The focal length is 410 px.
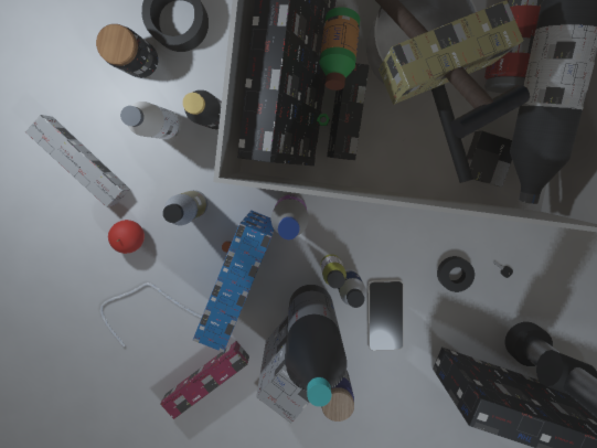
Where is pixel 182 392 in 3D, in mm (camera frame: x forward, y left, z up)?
(816, 226, -328)

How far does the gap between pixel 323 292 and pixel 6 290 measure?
0.626 metres

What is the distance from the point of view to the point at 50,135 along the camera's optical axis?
0.733 metres

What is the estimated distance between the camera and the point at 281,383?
641 mm

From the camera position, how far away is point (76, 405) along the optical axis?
85.9cm

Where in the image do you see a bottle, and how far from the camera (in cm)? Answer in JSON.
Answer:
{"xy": [151, 120], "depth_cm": 63.6}

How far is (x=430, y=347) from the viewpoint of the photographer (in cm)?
84.2

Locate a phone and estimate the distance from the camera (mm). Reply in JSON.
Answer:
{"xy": [385, 315], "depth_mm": 822}

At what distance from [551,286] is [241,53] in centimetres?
73.4

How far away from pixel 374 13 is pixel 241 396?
2.591 feet

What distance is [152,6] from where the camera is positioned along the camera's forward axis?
0.697m

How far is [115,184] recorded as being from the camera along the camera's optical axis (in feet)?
2.453

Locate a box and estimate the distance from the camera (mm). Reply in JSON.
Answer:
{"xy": [348, 115], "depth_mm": 676}

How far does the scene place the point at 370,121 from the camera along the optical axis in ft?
2.513

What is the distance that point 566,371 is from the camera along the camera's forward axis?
0.678 m

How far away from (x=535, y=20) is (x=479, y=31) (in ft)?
0.588

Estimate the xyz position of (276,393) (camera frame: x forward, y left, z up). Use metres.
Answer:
(0.643, 0.034, -0.260)
